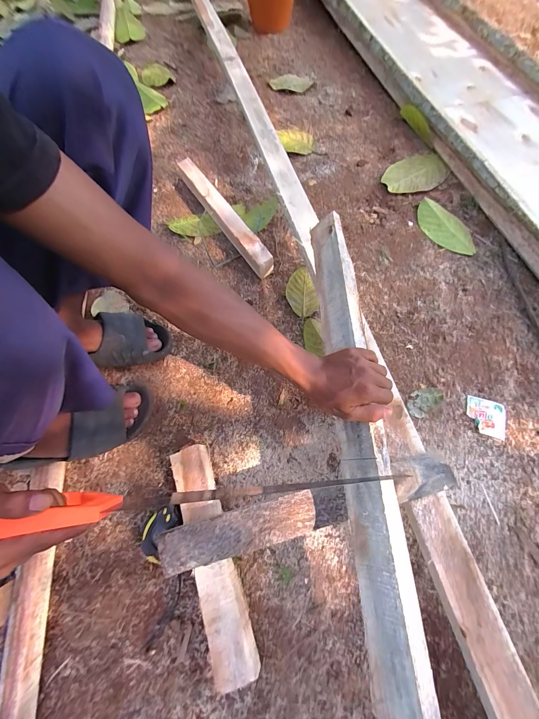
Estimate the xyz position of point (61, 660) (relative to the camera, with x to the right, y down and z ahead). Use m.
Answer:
(-0.308, 0.444, 0.418)

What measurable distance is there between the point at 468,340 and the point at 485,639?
1.665 feet

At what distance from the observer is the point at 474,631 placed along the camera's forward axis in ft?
1.246

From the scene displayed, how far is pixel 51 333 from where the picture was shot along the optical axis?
0.668 ft

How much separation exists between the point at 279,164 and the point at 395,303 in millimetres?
445

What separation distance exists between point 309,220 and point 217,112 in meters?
0.692

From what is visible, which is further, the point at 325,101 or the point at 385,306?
the point at 325,101

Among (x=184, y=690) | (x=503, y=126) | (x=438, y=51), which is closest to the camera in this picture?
(x=184, y=690)

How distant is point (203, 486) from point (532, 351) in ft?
2.428

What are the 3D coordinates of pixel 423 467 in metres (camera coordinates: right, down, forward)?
(0.238, 0.166, 0.437)

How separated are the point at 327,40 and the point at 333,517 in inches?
65.52

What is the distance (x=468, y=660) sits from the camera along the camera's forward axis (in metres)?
0.379

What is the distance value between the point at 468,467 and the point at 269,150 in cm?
84.5

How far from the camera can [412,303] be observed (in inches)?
26.03

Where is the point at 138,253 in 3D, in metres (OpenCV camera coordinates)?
(-0.128, -0.103, 0.275)

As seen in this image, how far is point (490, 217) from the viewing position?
75.7 centimetres

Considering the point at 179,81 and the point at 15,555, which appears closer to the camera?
the point at 15,555

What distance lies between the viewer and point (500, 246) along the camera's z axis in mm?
733

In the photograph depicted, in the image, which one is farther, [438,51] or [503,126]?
[438,51]

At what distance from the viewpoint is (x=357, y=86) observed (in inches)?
40.09

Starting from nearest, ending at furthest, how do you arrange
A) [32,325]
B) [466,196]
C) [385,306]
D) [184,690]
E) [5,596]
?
[32,325]
[184,690]
[5,596]
[385,306]
[466,196]

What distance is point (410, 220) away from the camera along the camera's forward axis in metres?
0.774

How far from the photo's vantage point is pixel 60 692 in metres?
0.405
